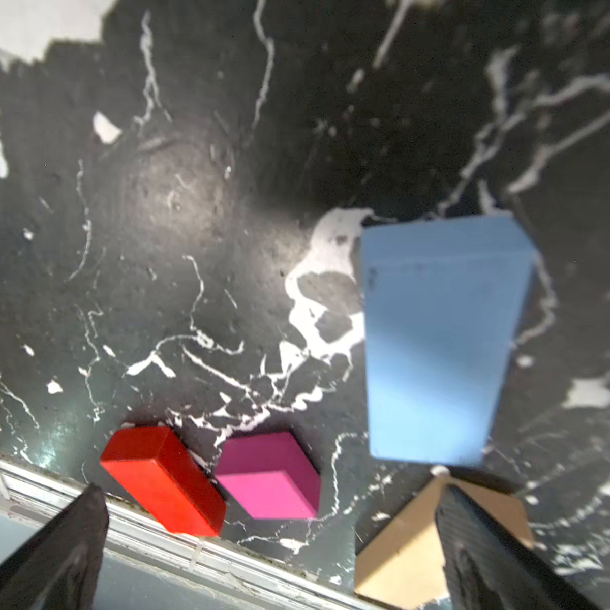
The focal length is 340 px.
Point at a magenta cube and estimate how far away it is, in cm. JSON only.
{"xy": [265, 471], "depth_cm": 11.7}
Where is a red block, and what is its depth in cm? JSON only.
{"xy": [147, 460], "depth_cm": 13.1}
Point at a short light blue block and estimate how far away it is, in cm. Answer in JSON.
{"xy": [445, 272], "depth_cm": 6.2}
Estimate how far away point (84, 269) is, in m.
0.10
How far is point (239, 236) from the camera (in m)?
0.08
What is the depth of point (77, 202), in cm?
8.7
